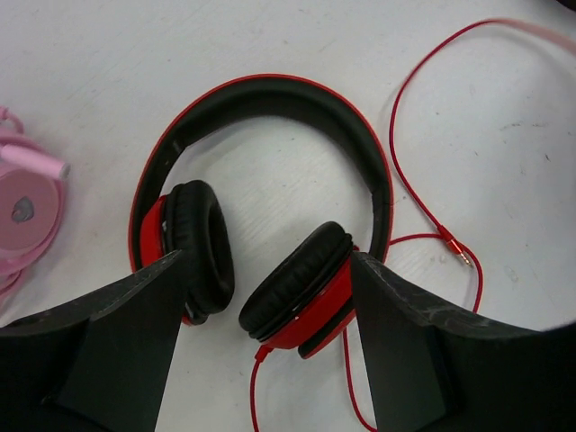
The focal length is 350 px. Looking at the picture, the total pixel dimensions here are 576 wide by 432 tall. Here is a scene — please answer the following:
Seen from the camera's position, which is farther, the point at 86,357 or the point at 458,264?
the point at 458,264

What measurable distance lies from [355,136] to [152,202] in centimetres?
14.7

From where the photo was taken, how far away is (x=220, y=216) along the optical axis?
253mm

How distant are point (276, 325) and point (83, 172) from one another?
0.210 metres

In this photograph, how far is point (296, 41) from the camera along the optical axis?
0.949ft

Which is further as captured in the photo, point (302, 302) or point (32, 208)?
point (32, 208)

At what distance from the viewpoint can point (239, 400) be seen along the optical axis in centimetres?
26.9

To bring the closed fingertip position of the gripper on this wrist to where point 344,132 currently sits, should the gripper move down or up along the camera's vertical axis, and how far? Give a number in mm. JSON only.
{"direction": "up", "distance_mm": 78}

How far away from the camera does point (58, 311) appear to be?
8.3 cm

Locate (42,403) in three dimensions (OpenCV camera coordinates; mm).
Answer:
(-43, 34, 64)

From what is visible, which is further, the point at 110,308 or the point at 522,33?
the point at 522,33

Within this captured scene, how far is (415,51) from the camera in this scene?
11.19 inches

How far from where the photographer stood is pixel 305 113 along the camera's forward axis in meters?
0.263

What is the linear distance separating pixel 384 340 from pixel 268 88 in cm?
20.1

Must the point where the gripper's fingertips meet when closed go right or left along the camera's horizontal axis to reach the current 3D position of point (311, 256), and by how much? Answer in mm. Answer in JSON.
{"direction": "right", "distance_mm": 22}

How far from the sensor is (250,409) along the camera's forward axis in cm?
26.6

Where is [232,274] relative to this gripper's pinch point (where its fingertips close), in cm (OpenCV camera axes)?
(-2.9, 2.2, 10.2)

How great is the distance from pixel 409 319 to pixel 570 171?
0.282 metres

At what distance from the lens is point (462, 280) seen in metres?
0.269

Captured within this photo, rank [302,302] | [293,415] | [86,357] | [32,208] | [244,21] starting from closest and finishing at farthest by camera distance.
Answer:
[86,357]
[302,302]
[32,208]
[293,415]
[244,21]

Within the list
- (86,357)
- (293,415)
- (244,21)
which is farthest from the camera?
(244,21)

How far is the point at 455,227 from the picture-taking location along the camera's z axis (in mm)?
272

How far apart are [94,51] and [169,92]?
7.6 cm

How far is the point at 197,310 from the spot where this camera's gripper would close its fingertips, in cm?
8.1

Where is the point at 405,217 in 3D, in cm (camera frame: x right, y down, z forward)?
(9.7, -0.2, 27.4)

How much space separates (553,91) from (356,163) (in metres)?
0.172

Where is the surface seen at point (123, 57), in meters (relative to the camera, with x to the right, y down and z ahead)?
(-0.133, -0.137, 0.295)
